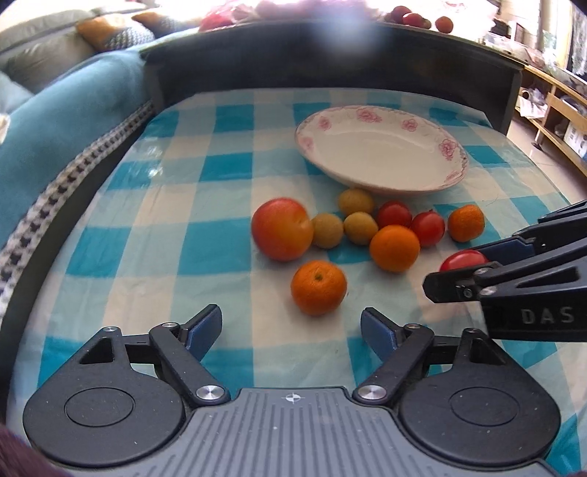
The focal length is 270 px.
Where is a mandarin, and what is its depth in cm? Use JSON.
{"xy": [318, 288], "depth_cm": 15.6}
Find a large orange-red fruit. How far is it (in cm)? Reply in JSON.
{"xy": [283, 229], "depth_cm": 17.6}
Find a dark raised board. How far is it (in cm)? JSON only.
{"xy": [330, 62], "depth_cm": 32.2}
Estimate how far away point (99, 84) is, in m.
0.249
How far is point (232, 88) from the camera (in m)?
0.342
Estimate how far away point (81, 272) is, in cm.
18.1
